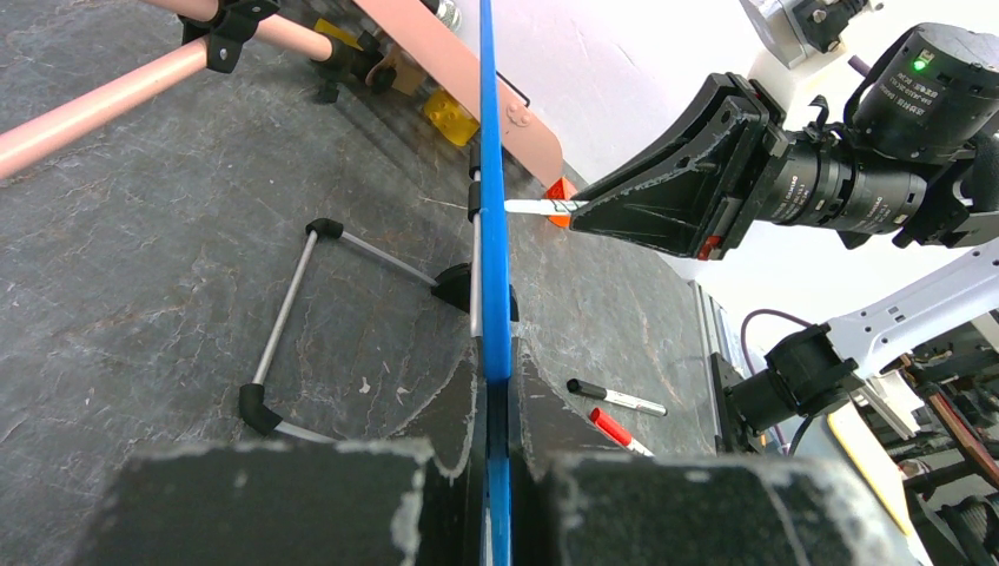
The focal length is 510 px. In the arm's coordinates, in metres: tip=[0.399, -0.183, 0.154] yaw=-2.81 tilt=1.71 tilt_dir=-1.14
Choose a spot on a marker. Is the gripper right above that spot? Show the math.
Marker: pixel (581, 388)
Spot straight below the gripper: (304, 526)
Error right in the picture ≈ 0.200 m
Error up in the picture ≈ 0.173 m
Picture right, in the arm's axes = (cos(yaw), sin(yaw)) = (cos(-2.81), sin(-2.81)) = (-0.946, -0.326)
Picture up, in the arm's axes = (-sin(yaw), cos(yaw)) = (0.326, -0.946)
Move = error right × picture right + error up × picture up = 0.200 × (-0.946, -0.326) + 0.173 × (0.326, -0.946) = (-0.133, -0.229) m
Target = tip + move = (0.399, -0.183) + (-0.133, -0.229) = (0.266, -0.412) m
Length of the move = √((-0.133)² + (-0.229)²) = 0.265 m
Lined up (within 0.02 m)? 0.265 ≥ 0.02, so no
